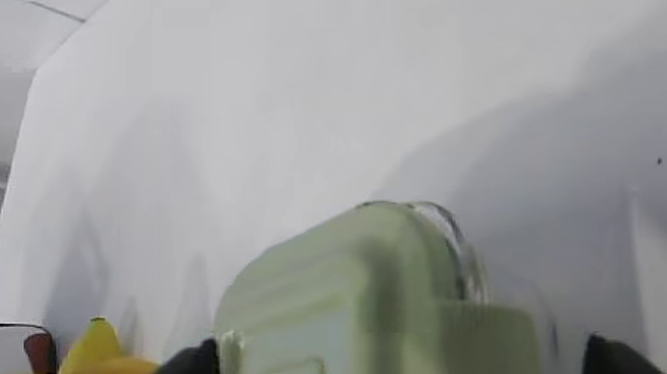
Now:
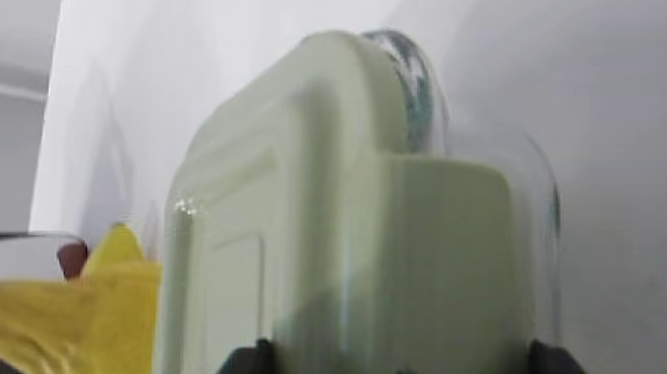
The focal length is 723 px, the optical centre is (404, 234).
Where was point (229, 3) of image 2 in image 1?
[219, 126]
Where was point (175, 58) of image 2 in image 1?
[159, 167]
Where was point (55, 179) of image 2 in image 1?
[13, 271]
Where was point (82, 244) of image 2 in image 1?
[46, 334]
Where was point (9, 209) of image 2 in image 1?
out of view
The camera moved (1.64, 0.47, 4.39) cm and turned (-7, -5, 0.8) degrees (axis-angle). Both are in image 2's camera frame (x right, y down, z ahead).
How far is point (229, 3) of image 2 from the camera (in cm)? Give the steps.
Same point in image 1: (219, 126)
Lens distortion: small
Corrected for the turn = (219, 126) rotated by (7, 5, -0.8) degrees = (279, 39)
Parallax in x = 279 - 229 = 50 px
Pixels from centre = 279 - 404 = -125 px
Depth = (focal length × move right - pixels from centre × move ahead) / parallax = (723 × 1.64 - (-125) × 4.39) / 50 = (1185.72 - (-548.75)) / 50 = 1734.47 / 50 = 34.7 cm
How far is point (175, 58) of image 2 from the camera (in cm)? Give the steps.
Same point in image 1: (159, 167)
Lens distortion: small
Corrected for the turn = (159, 167) rotated by (7, 5, -0.8) degrees = (222, 82)
Parallax in x = 222 - 175 = 47 px
Pixels from centre = 222 - 404 = -182 px
Depth = (focal length × move right - pixels from centre × move ahead) / parallax = (723 × 1.64 - (-182) × 4.39) / 47 = (1185.72 - (-798.98)) / 47 = 1984.7 / 47 = 42.2 cm
